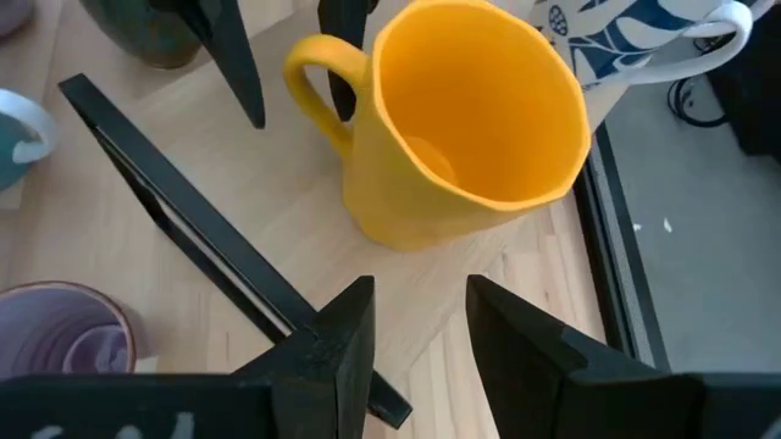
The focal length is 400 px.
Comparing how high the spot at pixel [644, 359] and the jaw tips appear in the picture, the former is lower.
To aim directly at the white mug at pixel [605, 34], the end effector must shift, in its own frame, up.
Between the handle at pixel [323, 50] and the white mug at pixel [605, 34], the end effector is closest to the handle.
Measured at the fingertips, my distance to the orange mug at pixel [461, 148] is 105 mm.
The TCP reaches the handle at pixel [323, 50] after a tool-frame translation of 32 mm to the left, 63 mm up and 46 mm forward.
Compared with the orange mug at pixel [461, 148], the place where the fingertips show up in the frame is lower.
